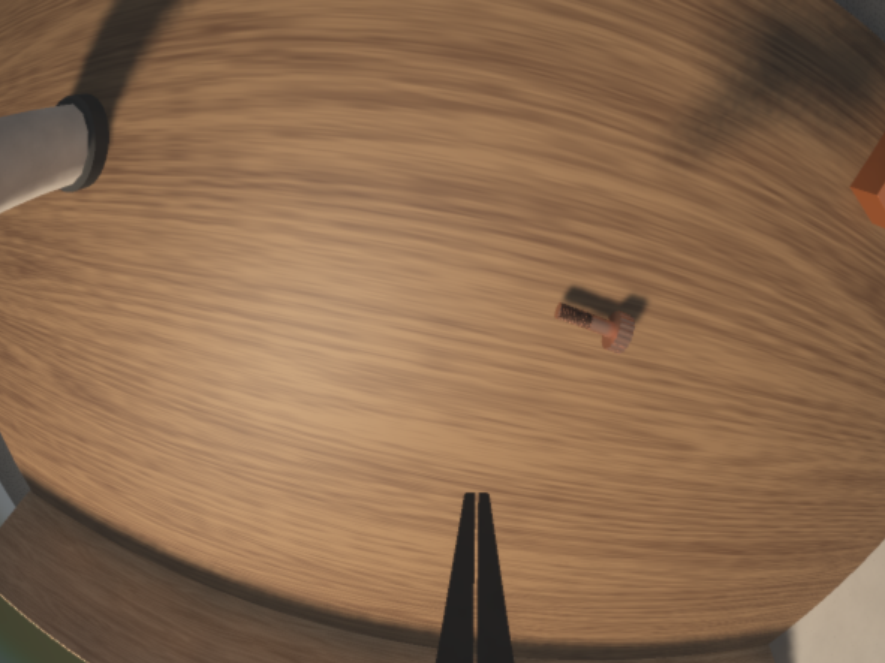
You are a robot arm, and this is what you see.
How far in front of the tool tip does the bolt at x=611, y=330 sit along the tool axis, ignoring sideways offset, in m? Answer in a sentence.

The approach-axis offset between the TCP and the bolt at x=611, y=330 is 0.167 m.

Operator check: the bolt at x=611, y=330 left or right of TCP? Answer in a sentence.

The lateral correction needed for the bolt at x=611, y=330 is to the right.

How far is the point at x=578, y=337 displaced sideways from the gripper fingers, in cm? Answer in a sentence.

Lining my fingers up with the point at x=578, y=337 takes a sideways move of 7.3 cm right.

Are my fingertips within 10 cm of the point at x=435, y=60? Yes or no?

no

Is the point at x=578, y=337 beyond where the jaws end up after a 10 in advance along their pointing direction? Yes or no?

no

